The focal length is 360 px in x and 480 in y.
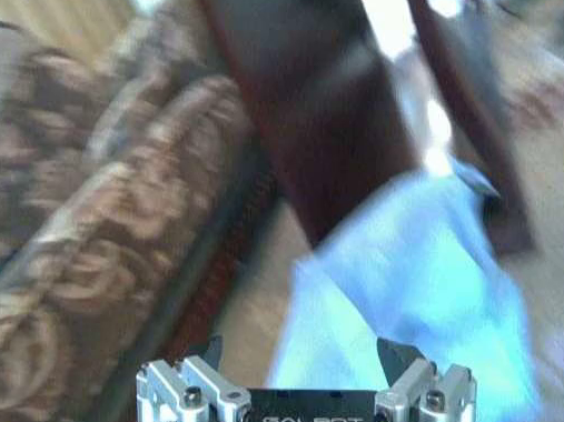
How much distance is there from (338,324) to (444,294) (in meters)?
0.10

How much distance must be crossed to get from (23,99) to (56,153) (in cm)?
19.9

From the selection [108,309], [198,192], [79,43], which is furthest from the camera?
[79,43]

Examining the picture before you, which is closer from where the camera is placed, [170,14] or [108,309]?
[108,309]

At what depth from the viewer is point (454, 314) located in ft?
1.00

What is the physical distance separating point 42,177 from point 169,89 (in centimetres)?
50.0

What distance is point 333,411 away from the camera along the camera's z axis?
0.411 feet

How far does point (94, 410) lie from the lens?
0.68 m

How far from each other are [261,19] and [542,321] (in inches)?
26.75

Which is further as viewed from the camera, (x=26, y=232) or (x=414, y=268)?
(x=26, y=232)

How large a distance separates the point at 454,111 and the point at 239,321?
70.2 cm

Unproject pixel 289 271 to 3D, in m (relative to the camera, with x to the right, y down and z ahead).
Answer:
(0.024, 0.136, 1.076)

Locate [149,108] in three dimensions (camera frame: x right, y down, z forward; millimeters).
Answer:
(-425, -247, 1172)

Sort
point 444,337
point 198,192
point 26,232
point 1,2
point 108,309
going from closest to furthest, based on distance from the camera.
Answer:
point 444,337 → point 108,309 → point 198,192 → point 26,232 → point 1,2

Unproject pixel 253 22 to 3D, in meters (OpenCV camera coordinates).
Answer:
(-0.061, -0.297, 0.772)

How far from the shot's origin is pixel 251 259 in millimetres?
1259

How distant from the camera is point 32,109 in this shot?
1352mm

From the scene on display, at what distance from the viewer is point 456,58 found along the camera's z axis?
1.898 feet

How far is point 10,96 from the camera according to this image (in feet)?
4.35

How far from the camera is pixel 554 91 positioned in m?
0.97

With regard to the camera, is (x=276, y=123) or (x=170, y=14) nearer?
(x=276, y=123)

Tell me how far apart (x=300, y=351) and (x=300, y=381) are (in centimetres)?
2.0

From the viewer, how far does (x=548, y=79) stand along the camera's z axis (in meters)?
1.03
